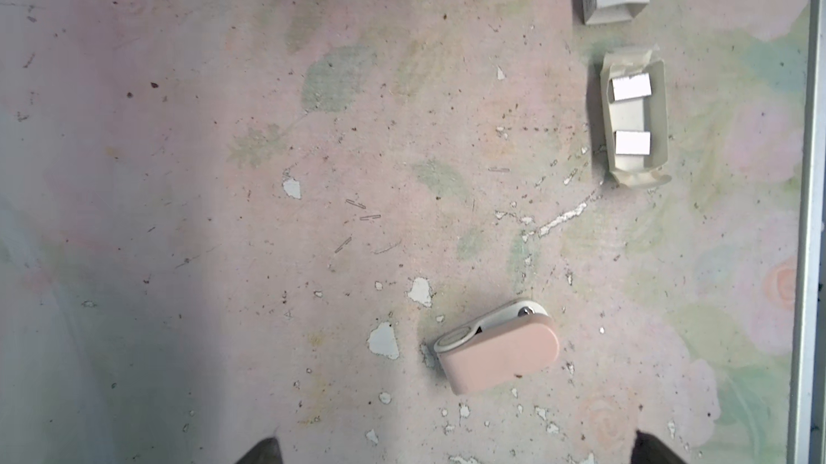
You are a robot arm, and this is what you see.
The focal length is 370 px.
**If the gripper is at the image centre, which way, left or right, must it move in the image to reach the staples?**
right

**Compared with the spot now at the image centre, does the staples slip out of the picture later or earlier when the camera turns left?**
earlier

